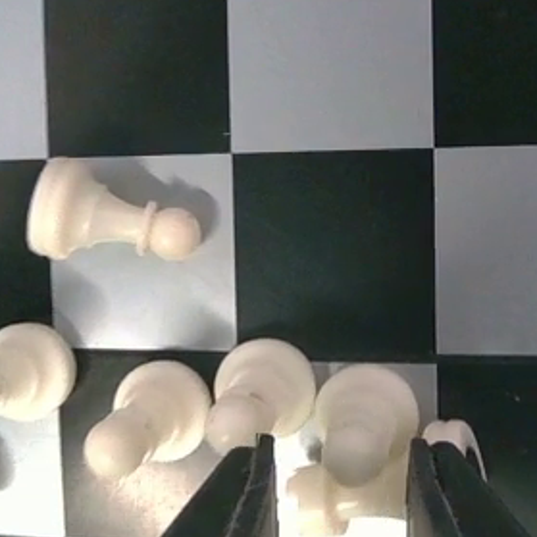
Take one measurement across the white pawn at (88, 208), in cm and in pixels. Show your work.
Physical span ≈ 2.3 cm
Endpoints: (29, 208), (185, 210)
Span in the image = √((185 - 29)² + (210 - 208)²) = 156 px
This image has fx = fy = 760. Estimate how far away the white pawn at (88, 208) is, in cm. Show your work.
Depth = focal length × physical span / span in the image = 760 × 2.3 / 156 = 11.2 cm
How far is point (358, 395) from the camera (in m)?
0.114
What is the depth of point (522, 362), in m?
0.114
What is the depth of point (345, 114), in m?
0.116
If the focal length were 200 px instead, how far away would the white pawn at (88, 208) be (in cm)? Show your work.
Depth = focal length × physical span / span in the image = 200 × 2.3 / 156 = 2.9 cm
